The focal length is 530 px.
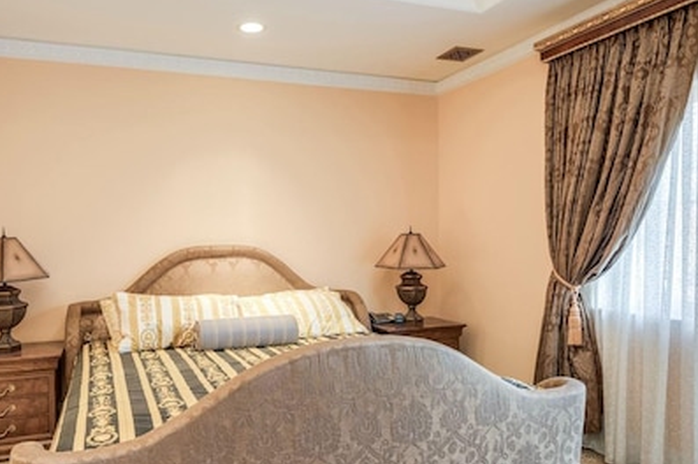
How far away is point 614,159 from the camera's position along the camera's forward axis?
2.90 m

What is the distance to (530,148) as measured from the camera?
11.7 ft

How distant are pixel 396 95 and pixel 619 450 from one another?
2.83m

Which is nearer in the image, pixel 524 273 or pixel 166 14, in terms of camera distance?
pixel 166 14

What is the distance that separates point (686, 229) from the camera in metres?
2.67

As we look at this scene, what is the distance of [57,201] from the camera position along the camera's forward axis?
3254mm

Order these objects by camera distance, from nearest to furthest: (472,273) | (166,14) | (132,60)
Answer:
(166,14), (132,60), (472,273)

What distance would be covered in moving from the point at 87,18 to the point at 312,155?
176 cm

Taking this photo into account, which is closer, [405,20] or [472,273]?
[405,20]

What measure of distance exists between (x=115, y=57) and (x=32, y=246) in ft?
4.45

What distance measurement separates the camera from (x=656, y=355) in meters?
2.77

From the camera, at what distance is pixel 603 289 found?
3.07 meters

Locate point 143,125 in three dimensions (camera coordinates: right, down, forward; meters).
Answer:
(-1.40, -0.72, 3.50)

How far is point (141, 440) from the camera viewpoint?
1411mm

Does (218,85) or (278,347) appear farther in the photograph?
(218,85)

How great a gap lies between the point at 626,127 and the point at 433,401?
1.85 meters

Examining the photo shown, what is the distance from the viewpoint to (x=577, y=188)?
122 inches

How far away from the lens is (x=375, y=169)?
167 inches

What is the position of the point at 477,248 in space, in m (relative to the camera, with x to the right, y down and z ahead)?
(0.92, 0.12, 4.03)

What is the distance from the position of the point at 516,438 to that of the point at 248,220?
7.93 ft

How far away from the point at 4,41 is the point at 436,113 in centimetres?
316

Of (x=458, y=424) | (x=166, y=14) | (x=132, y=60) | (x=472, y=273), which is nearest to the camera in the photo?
(x=458, y=424)

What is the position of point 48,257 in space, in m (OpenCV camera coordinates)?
(-1.93, 0.16, 3.22)
